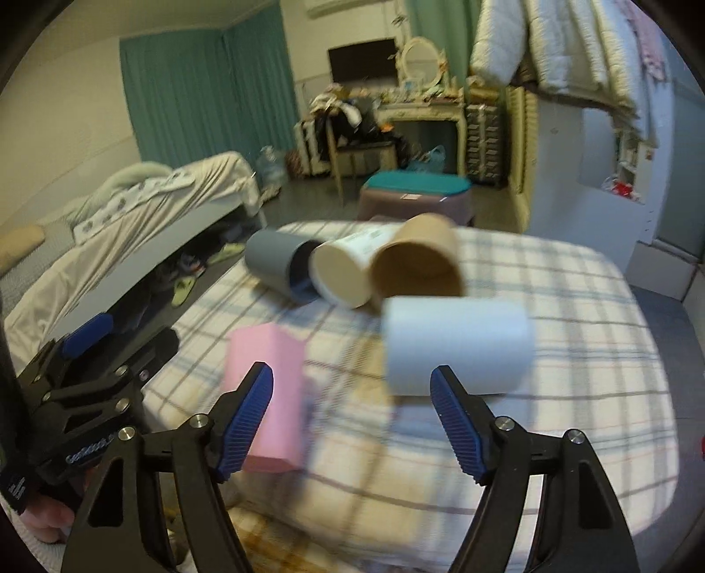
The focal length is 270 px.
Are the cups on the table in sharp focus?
No, they look blurry.
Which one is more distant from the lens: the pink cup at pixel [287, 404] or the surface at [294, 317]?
surface at [294, 317]
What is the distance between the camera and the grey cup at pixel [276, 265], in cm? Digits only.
27
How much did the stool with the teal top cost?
The photo can't tell me that.
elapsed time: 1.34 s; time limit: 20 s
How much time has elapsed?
1.34 s
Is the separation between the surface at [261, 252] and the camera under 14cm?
no
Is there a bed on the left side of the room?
Yes, there is.
